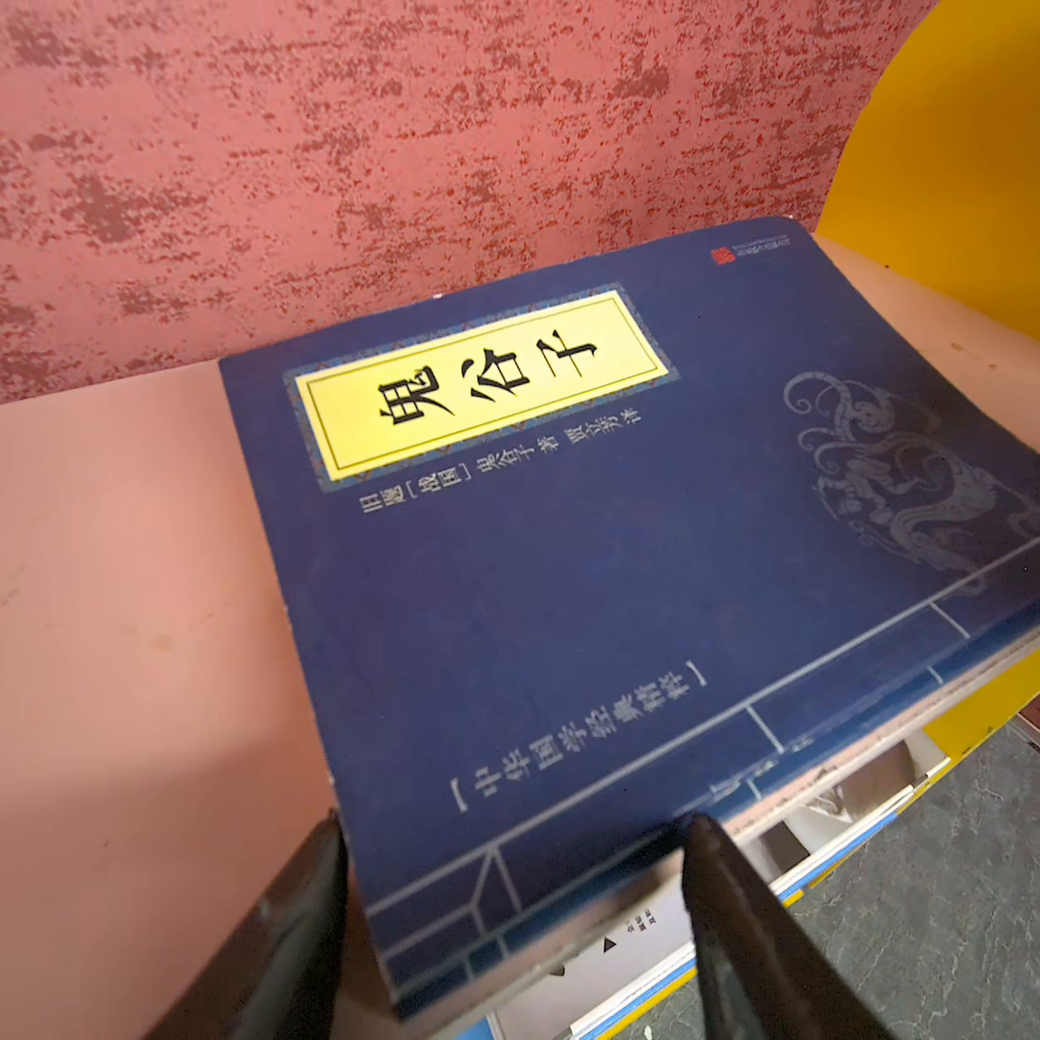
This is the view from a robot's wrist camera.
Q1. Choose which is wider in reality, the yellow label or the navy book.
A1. navy book

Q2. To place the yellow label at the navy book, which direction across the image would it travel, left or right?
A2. right

